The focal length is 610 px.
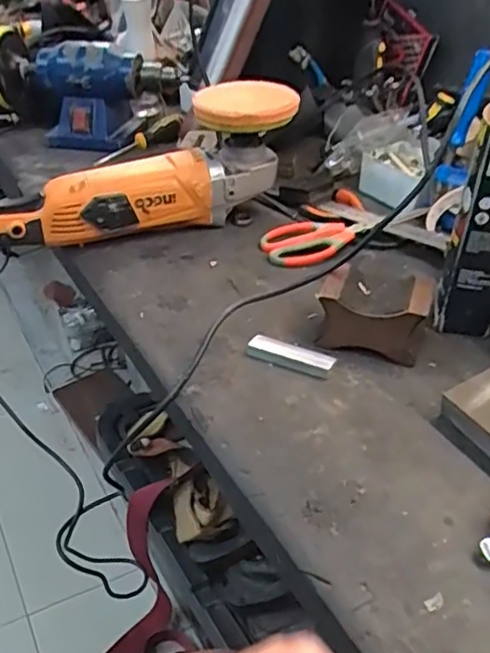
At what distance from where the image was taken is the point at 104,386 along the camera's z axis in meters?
1.742

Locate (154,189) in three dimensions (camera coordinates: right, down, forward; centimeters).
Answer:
(-11.1, -16.3, 75.6)

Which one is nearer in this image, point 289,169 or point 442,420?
point 442,420

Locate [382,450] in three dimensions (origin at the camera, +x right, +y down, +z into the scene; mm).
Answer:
(109, 100, 496)

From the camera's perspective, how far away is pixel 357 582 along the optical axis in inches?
15.63

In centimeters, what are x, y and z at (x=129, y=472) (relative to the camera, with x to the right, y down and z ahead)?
(-18.7, 23.8, 97.1)

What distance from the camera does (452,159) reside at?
0.802 metres

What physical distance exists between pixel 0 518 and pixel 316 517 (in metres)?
1.300

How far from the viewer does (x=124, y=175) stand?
75.0 centimetres

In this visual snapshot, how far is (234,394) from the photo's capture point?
54.1cm

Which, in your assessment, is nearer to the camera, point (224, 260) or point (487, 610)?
point (487, 610)

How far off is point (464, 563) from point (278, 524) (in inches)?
4.95

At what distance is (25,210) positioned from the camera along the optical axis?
72.4cm

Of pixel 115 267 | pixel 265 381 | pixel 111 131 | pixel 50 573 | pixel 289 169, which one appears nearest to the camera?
pixel 265 381

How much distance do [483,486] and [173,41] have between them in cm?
143.1

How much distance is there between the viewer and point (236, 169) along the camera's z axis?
2.623 ft

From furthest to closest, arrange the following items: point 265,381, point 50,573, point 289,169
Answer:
point 50,573 → point 289,169 → point 265,381

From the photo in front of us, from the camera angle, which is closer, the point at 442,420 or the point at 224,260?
the point at 442,420

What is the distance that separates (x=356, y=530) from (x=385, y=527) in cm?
2.0

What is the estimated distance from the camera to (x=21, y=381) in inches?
67.95

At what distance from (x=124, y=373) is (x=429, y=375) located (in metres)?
1.277

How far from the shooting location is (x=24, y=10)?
1930 millimetres

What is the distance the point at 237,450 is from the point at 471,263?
27.6 cm
